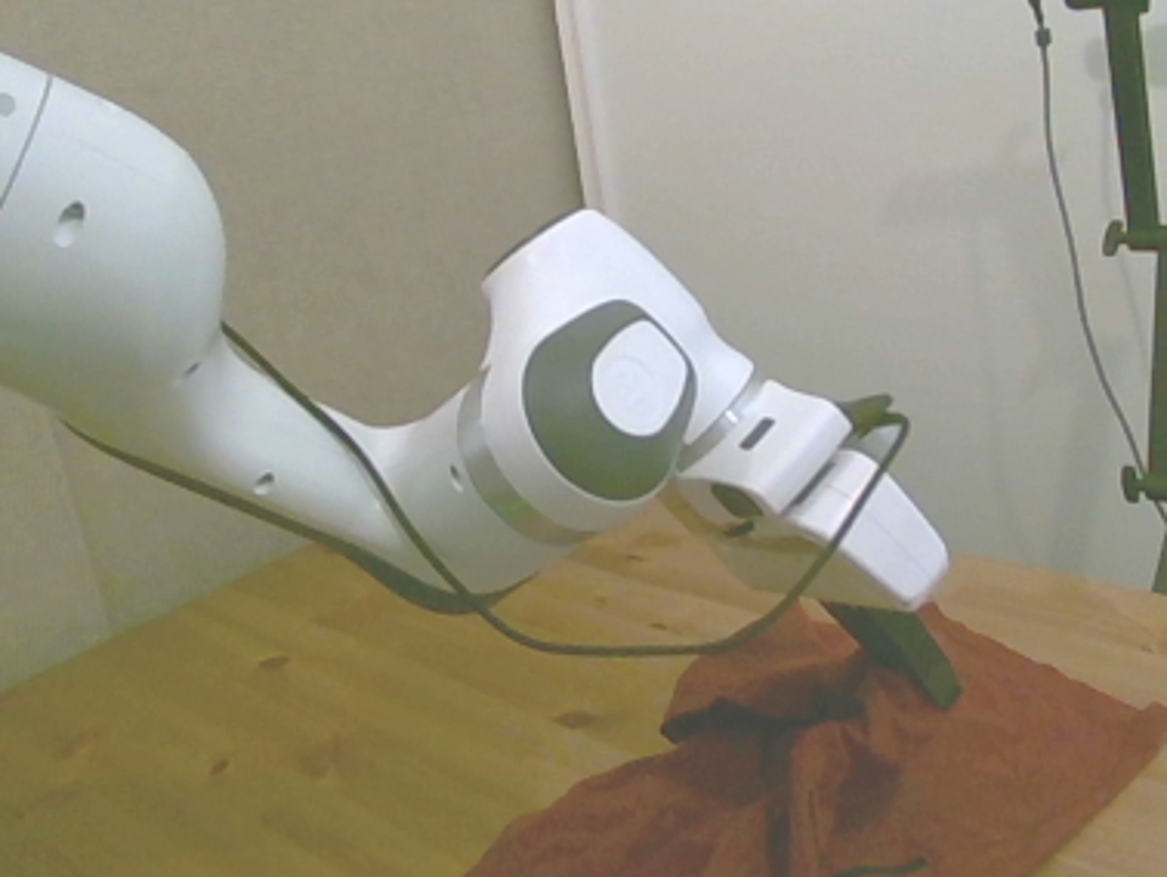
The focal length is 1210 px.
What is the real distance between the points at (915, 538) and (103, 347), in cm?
36.5
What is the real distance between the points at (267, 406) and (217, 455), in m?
0.038
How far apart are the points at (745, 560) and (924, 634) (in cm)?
11.2
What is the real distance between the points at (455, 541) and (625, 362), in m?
0.118
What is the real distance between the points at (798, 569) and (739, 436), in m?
0.094
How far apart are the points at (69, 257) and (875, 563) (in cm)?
36.6
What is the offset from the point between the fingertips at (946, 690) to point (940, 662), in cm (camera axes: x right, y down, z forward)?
-0.6, -1.9, -1.2
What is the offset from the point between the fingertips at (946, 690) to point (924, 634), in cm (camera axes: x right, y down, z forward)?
-1.6, -3.6, -1.7
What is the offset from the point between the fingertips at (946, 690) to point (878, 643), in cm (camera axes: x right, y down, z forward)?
-4.1, -3.0, -1.2
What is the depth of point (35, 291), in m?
0.402
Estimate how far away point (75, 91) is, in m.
0.432
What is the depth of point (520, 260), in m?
0.599
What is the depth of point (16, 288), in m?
0.399
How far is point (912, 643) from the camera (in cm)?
66.6
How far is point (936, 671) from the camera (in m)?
0.674
